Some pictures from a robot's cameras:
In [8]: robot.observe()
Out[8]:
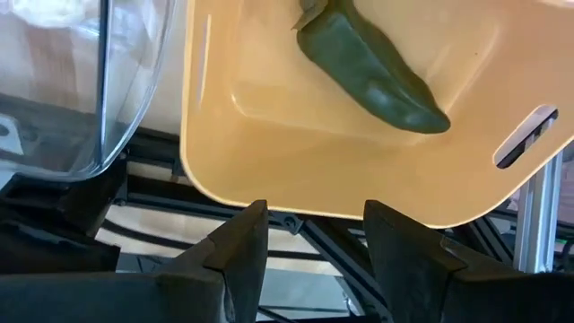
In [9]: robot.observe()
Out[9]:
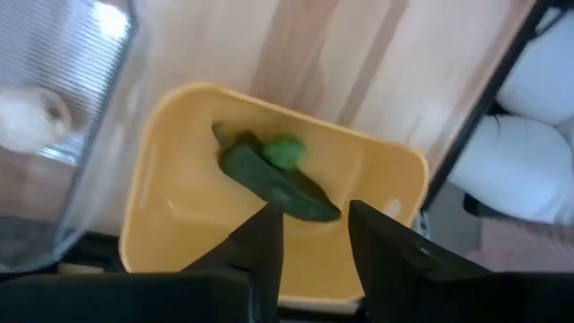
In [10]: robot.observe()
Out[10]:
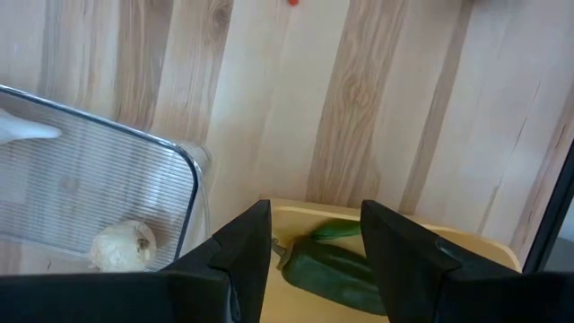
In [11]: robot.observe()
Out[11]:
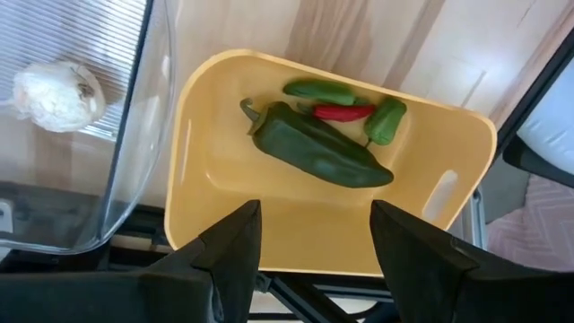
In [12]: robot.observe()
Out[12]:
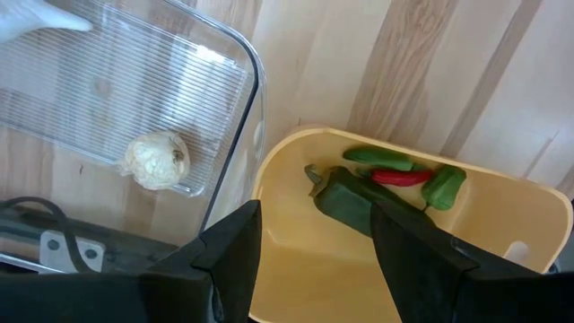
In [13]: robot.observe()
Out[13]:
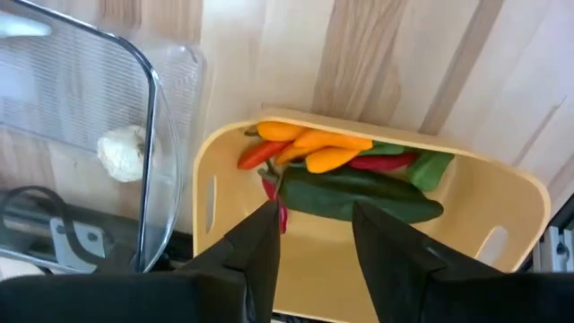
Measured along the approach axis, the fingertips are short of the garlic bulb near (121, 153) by 4.1 in.
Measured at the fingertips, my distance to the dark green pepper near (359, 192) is 4.7 in.
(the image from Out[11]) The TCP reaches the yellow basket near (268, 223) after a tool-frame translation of 1.1 in left, 3.0 in down and 4.6 in forward.
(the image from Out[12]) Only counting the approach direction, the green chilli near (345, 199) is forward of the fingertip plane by 4.1 in.
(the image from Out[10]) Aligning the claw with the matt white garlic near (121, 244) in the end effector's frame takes 5.2 in left and 2.7 in down.
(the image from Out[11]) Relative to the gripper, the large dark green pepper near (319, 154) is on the right.
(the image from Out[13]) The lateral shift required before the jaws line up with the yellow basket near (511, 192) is 4.9 in right.
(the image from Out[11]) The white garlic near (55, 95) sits 6.5 in from the gripper's fingertips.
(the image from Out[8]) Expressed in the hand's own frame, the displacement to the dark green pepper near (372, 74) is 1.5 in right, 1.9 in up and 3.3 in forward.
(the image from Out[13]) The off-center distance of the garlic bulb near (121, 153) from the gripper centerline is 5.3 in left.
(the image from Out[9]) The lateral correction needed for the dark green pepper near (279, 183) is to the left.
